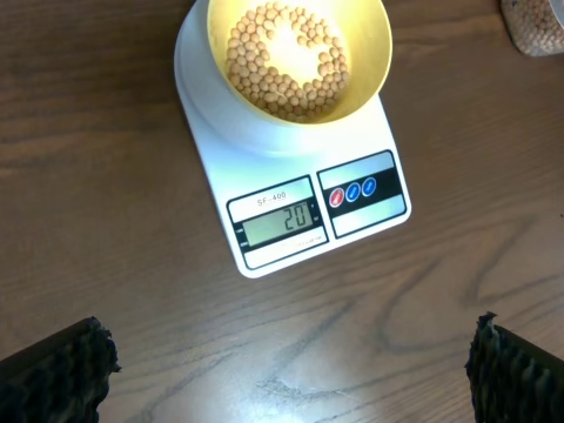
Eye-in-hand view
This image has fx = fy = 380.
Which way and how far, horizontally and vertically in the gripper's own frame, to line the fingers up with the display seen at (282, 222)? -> Left by 9 mm, down by 63 mm
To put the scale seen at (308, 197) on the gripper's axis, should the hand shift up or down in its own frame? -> Down
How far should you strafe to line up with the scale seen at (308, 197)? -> Right by 11 mm
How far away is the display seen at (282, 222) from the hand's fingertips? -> Approx. 197 mm
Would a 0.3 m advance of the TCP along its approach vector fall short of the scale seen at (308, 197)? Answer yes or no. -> No
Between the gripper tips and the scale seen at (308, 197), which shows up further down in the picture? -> The gripper tips
